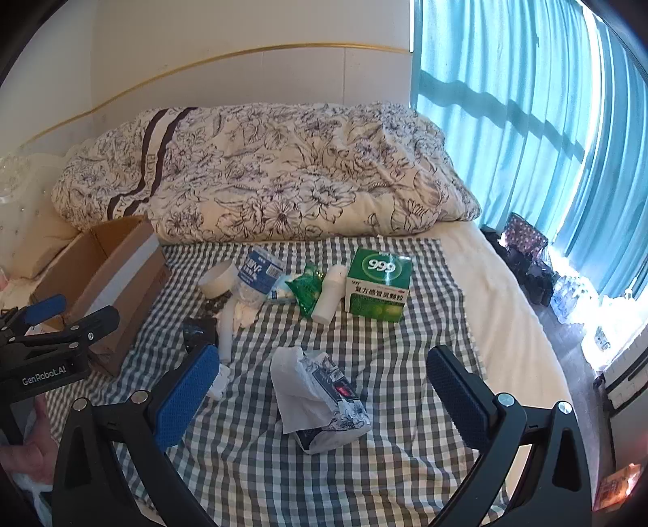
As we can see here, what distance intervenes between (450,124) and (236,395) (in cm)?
151.4

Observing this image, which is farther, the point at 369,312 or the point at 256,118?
the point at 256,118

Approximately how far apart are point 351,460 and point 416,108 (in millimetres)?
1440

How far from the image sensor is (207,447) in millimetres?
226

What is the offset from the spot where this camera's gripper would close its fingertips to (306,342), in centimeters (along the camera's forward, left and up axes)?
(22.6, 2.6, -6.6)

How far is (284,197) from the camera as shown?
53.9cm

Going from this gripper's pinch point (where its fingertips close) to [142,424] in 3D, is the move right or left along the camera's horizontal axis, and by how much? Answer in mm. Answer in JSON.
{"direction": "left", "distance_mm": 53}

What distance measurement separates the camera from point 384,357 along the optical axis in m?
0.315

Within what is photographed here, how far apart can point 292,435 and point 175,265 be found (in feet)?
1.474

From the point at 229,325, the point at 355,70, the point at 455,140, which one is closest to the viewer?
the point at 229,325

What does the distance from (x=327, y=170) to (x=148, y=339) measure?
565 millimetres

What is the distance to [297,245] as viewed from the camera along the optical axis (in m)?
0.528

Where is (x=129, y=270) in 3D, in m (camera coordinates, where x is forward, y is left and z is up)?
(0.335, 0.334, 0.002)

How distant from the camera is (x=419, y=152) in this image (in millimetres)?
597

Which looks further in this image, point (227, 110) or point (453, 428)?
point (227, 110)

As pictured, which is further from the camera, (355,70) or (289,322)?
(355,70)

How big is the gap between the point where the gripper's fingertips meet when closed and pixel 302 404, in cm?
17.3

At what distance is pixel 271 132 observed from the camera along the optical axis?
0.688 meters

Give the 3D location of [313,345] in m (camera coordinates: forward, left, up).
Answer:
(0.349, 0.014, -0.105)

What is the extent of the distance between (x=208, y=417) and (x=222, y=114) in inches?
36.08

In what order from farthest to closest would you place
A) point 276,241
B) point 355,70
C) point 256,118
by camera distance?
point 355,70
point 256,118
point 276,241

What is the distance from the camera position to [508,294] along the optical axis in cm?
39.4

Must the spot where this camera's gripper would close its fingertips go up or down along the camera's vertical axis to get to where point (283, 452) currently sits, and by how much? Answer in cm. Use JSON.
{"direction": "down", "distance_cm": 17.1}

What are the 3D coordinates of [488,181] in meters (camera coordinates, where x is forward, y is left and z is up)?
(1.260, -1.042, 0.573)

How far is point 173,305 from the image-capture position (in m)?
0.417

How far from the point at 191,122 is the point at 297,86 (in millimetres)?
561

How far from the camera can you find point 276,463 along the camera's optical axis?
21.9 cm
